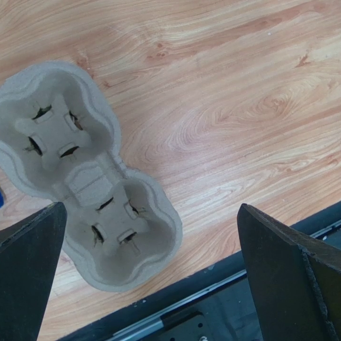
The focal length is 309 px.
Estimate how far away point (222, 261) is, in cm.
41.1
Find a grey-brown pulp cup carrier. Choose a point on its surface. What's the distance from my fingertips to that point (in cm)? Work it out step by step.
Where the fingertips would meet: pixel (151, 212), depth: about 14.9 cm
Grey-brown pulp cup carrier: pixel (81, 177), depth: about 27.1 cm
Forward = object depth - fingertip depth = 27.1 - 14.9 = 12.2 cm
Right of the fingertips: about -6.2 cm
Down from the fingertips: about -1.5 cm
Straight-line distance = sqrt(forward^2 + right^2 + down^2) = sqrt(12.2^2 + (-6.2)^2 + (-1.5)^2) = 13.8 cm
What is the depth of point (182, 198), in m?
0.385
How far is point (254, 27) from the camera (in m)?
0.384
